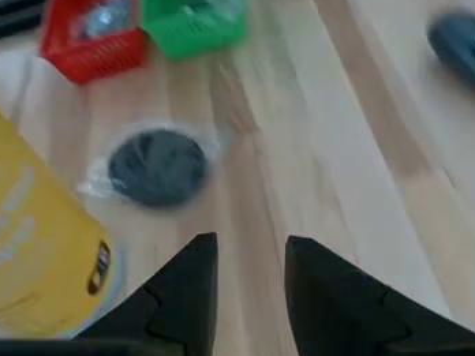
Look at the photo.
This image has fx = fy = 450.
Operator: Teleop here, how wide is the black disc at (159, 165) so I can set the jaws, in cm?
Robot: About 9.2 cm across.
